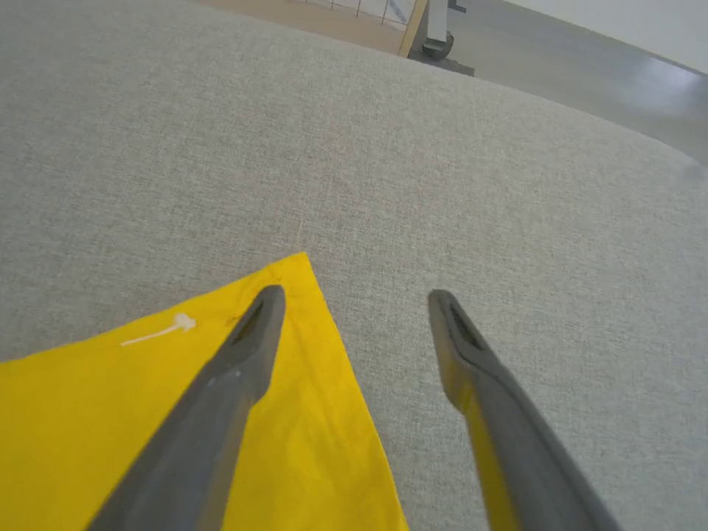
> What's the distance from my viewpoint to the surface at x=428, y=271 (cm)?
19.3 centimeters
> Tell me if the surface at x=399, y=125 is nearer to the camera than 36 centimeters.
yes
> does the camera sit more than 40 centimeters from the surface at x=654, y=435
no
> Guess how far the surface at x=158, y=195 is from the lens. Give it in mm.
176 millimeters
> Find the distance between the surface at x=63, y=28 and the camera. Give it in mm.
207 millimeters
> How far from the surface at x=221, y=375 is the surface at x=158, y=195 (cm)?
13.5 centimeters
